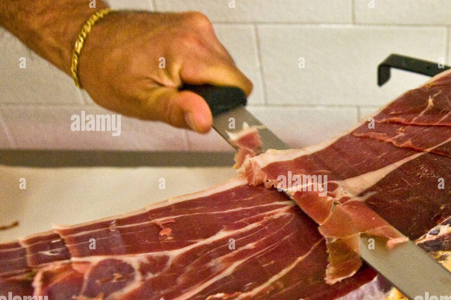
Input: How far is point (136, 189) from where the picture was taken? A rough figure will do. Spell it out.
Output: forty-three inches
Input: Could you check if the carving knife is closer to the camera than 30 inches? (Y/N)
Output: Y
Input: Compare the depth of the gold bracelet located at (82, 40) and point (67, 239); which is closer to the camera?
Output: point (67, 239)
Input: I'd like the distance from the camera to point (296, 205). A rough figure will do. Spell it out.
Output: twenty-seven inches
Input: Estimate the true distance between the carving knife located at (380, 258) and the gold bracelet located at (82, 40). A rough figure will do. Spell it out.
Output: seventeen inches
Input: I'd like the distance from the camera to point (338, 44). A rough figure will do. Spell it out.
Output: forty-two inches
